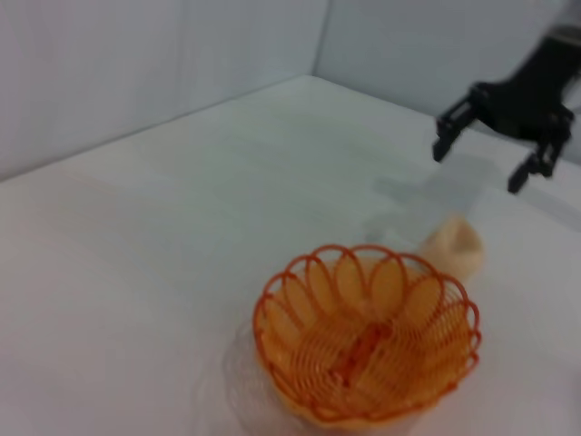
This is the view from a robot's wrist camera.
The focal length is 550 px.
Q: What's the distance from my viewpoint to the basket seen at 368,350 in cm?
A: Maybe 34.7 cm.
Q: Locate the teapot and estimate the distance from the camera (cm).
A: I can't see the teapot here.
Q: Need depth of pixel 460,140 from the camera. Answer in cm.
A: 78.6 cm, roughly.
